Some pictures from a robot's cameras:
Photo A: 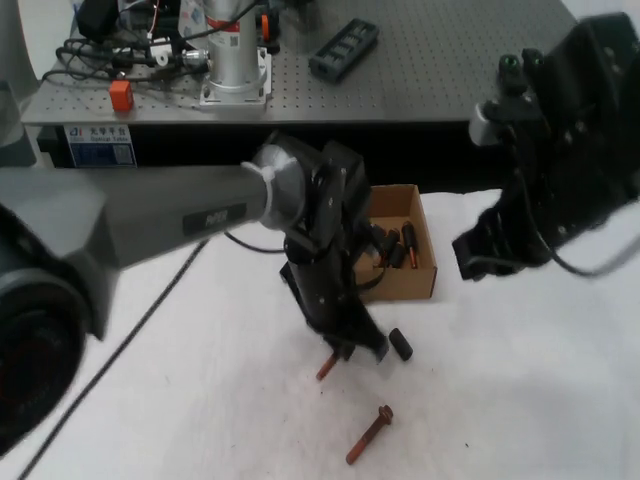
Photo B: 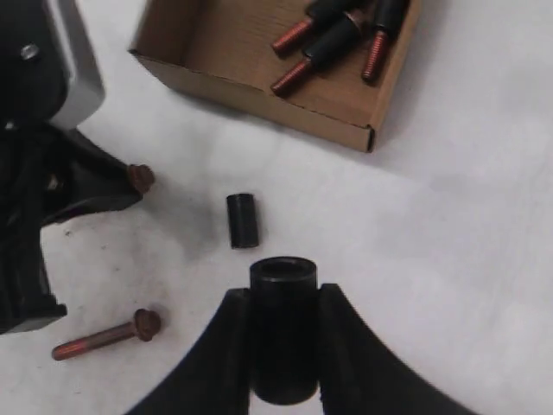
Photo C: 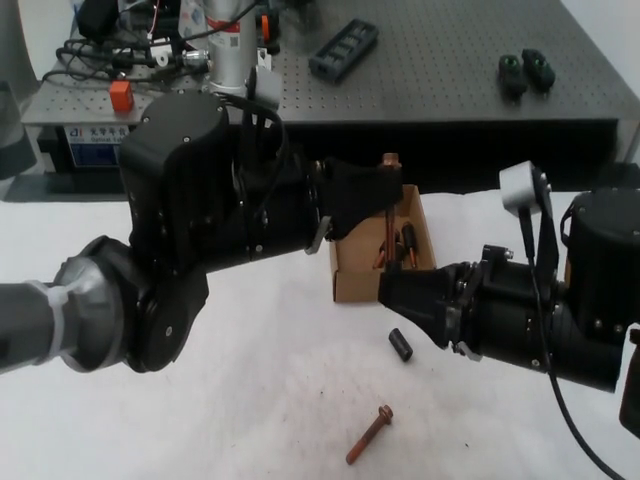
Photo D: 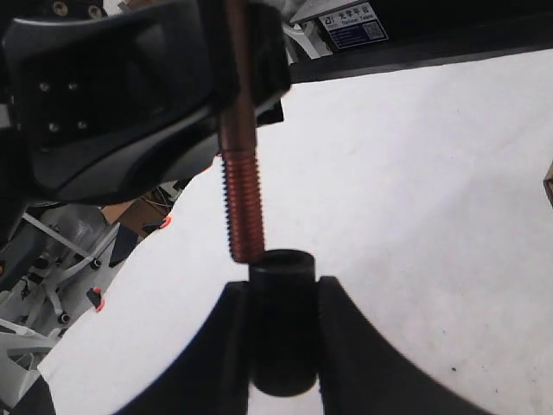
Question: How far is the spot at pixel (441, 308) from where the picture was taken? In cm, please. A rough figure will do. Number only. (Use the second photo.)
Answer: 25

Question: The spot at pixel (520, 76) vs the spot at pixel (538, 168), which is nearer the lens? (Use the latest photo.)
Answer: spot at pixel (538, 168)

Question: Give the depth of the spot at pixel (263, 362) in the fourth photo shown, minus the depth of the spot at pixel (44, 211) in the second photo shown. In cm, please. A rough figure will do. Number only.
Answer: -10

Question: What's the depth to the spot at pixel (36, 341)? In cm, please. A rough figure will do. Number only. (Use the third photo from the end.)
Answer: 29

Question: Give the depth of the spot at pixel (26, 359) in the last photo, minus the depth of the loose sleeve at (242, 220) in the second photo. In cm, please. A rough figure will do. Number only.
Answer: 92

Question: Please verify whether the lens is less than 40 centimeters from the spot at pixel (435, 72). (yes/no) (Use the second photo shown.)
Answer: yes

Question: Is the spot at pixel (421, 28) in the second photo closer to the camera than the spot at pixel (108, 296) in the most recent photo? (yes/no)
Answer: yes

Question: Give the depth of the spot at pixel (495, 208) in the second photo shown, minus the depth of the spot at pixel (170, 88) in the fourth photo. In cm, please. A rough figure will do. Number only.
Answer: 15

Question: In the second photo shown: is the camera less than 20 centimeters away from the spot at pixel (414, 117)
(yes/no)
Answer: no

